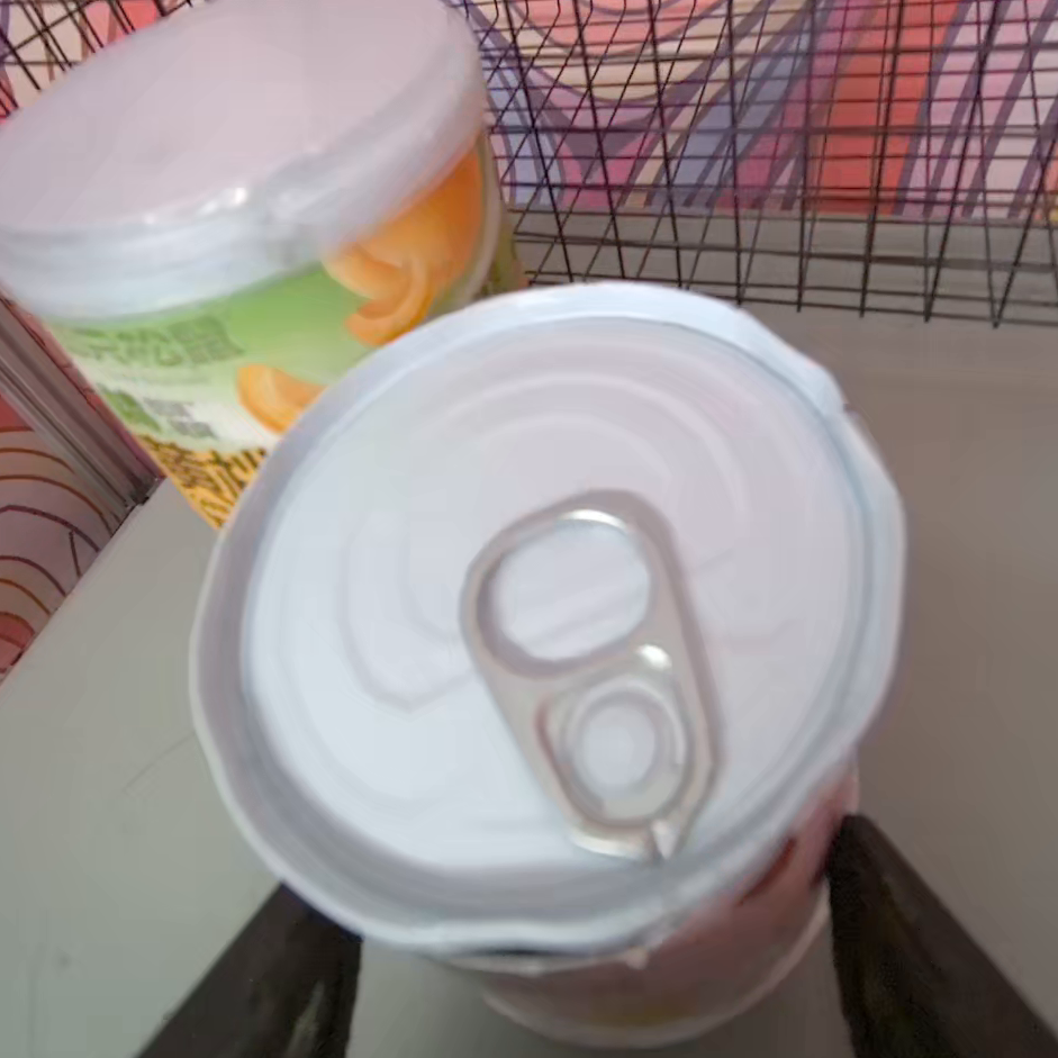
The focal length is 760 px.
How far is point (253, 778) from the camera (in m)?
0.070
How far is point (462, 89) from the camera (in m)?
0.106
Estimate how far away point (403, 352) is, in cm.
9.8
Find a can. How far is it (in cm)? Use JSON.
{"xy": [233, 208], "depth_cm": 9.0}
